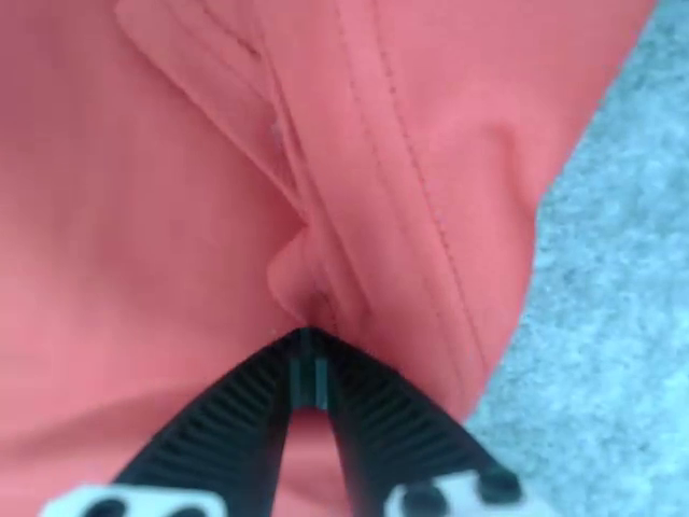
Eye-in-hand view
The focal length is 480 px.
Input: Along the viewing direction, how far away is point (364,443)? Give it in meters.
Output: 0.091 m.
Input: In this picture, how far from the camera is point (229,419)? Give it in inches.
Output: 3.8 in.
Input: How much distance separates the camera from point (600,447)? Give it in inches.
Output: 5.4 in.
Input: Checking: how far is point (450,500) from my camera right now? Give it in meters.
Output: 0.073 m.
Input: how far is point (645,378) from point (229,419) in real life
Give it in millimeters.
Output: 108 mm.
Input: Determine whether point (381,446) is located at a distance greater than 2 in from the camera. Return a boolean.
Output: True
